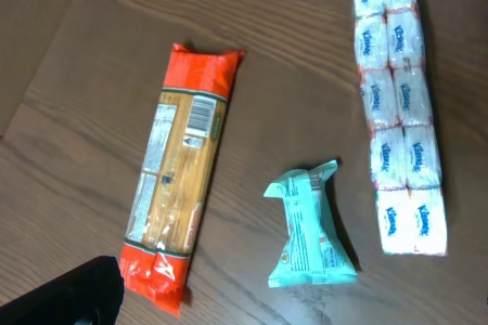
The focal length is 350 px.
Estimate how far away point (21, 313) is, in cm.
6.2
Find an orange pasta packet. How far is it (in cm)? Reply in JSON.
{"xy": [197, 86], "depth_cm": 40.0}
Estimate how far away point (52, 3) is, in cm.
50.0
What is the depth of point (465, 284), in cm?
33.0
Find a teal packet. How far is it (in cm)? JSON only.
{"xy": [313, 262], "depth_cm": 33.5}
